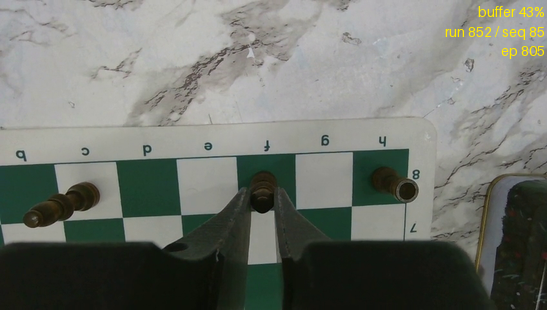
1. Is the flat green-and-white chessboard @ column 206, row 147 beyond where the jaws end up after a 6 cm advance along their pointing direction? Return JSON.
{"result": false}
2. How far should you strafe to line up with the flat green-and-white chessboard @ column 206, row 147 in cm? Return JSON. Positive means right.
{"right_cm": -3.6}
